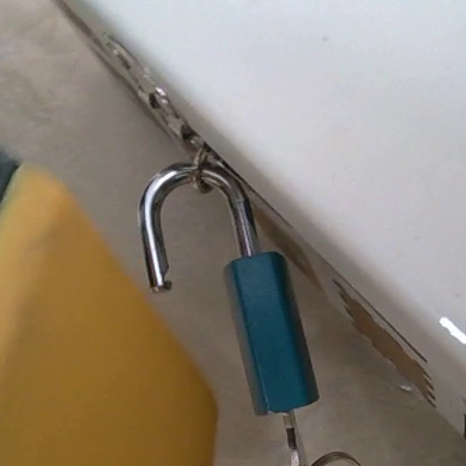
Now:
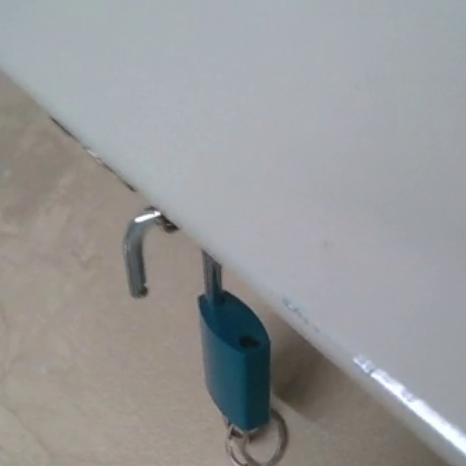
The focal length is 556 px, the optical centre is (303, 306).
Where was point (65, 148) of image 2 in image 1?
[42, 97]
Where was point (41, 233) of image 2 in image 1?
hidden
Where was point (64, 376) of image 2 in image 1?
hidden
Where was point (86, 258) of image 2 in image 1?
hidden
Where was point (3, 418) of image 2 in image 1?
out of view
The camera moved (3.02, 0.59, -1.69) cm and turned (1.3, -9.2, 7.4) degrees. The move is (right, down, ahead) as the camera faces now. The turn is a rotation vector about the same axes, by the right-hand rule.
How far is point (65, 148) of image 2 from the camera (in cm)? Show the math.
Same point in image 1: (42, 97)
Lens distortion: small
Without the rotation = (42, 97) rotated by (-1.3, 9.2, -7.4) degrees = (124, 151)
Disparity in x = 124 - 65 = 59 px
Pixels from centre = 124 - 303 = -179 px
Depth = (focal length * move right - pixels from centre * move ahead) / disparity = (556 * 3.02 - (-179) * (-1.69)) / 59 = (1679.12 - 302.51) / 59 = 1376.61 / 59 = 23.3 cm
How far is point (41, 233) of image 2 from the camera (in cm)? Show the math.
Same point in image 1: hidden, so can't triangulate
Depth ~ 22.3 cm
